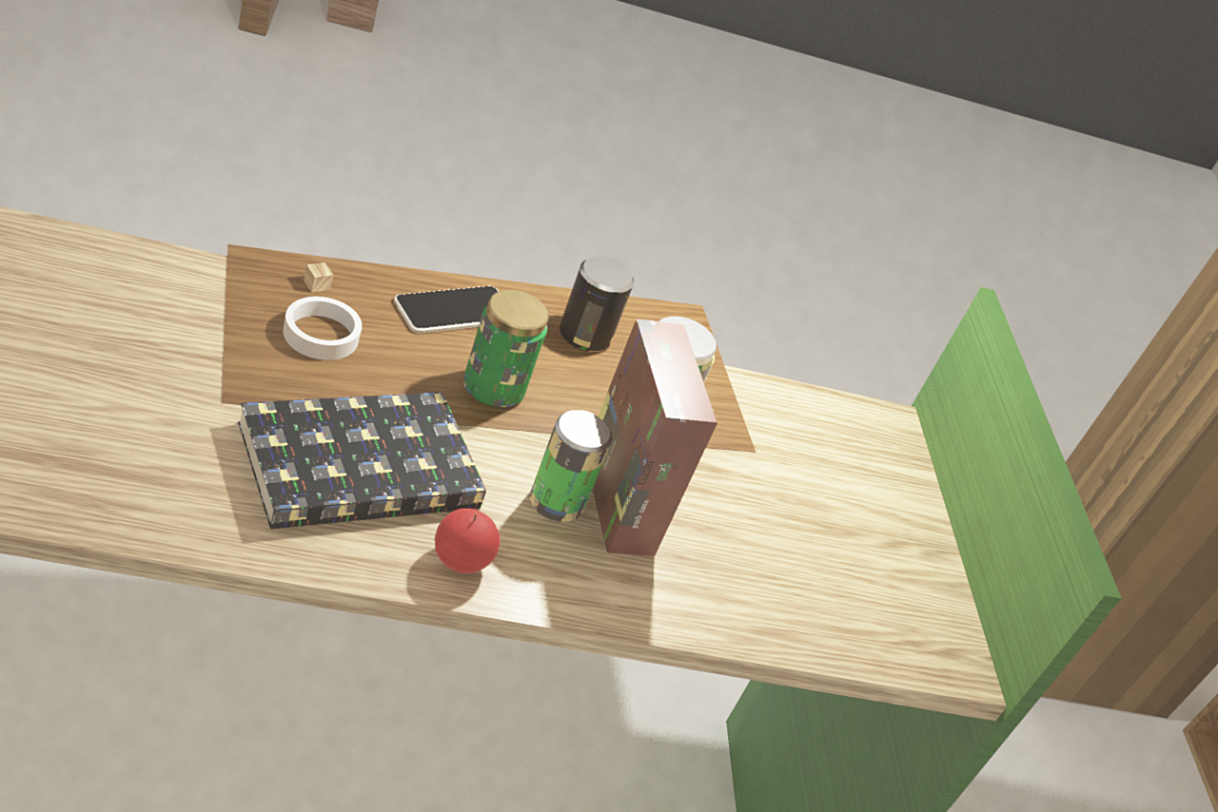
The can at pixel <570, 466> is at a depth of 1.49 meters.
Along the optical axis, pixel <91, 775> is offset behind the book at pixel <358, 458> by 0.52 meters.
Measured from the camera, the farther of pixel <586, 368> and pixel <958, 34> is pixel <958, 34>.
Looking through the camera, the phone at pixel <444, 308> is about 1.77 meters away.
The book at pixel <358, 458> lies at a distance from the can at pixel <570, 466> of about 0.23 meters.
